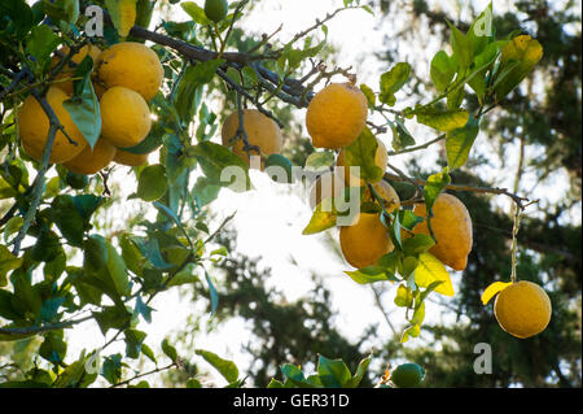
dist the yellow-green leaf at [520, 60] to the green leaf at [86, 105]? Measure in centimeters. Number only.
51.0

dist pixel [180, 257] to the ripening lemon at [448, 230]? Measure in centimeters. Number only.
50.4

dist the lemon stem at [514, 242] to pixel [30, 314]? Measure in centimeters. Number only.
69.7

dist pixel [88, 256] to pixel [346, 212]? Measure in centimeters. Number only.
40.1

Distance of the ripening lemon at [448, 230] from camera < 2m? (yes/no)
yes

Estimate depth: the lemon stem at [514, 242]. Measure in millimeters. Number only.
1140

